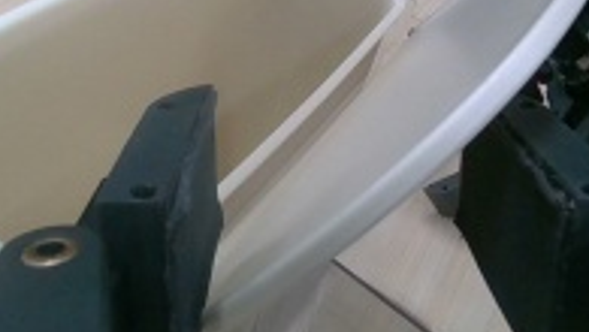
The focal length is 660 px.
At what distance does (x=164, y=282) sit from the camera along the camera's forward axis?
7.6 centimetres

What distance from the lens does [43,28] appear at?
0.169 meters

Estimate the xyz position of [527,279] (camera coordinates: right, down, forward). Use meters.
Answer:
(0.029, 0.014, 0.084)

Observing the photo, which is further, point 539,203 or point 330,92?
point 330,92

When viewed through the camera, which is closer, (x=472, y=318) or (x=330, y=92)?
(x=330, y=92)

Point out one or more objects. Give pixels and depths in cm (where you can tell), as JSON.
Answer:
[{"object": "tub", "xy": [92, 52], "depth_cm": 18.8}, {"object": "cream lid", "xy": [481, 52]}]

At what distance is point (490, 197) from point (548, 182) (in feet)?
0.050

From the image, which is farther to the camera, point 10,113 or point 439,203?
point 439,203

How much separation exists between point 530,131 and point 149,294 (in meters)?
0.052

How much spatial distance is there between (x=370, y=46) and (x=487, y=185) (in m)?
0.104

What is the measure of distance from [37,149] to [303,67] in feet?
0.316

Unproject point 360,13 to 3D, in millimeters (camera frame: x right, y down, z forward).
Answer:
(23, -52, 221)

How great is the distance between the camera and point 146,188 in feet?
0.250

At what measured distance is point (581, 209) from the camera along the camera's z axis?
2.86 inches

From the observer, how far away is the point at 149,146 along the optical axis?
8.5 centimetres

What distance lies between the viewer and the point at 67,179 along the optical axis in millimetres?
201

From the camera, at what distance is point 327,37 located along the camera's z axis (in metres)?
0.228

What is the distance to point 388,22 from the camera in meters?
0.201
